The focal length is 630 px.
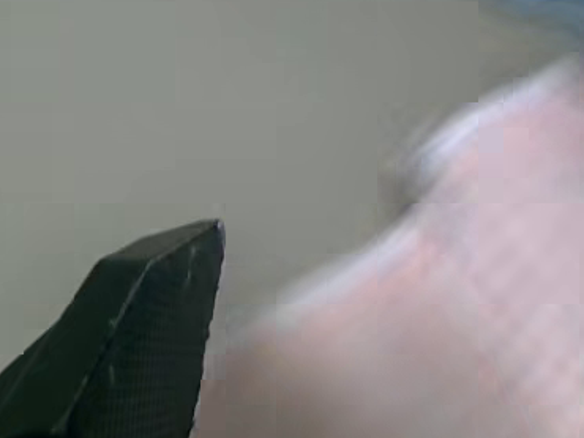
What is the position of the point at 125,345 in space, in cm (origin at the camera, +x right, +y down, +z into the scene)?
(-1.7, 1.3, 7.0)

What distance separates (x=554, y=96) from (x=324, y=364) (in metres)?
0.201

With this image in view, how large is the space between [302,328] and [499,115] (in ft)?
0.514

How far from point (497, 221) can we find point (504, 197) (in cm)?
1.5

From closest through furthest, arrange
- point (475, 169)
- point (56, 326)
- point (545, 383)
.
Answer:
1. point (56, 326)
2. point (545, 383)
3. point (475, 169)

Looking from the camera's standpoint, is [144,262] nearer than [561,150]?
Yes

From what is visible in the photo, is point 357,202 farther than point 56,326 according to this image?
Yes

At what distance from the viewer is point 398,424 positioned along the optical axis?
172mm

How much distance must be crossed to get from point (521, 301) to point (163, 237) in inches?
5.93

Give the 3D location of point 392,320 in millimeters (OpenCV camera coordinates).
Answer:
(32, 32, 197)

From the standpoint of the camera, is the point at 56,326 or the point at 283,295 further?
the point at 283,295

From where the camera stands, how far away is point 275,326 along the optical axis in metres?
0.194

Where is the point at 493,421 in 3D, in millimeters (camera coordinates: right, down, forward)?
(57, 58, 174)

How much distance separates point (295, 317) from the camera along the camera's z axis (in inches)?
7.74

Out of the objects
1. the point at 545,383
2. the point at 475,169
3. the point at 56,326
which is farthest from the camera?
the point at 475,169

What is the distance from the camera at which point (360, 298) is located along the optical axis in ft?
0.664

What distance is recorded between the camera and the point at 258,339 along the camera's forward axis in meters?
0.191

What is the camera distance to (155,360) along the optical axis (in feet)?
0.254

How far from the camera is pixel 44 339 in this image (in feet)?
0.229

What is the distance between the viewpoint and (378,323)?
0.642 ft

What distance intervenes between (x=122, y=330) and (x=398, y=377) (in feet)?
0.420

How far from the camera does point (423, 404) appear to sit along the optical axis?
0.177 meters
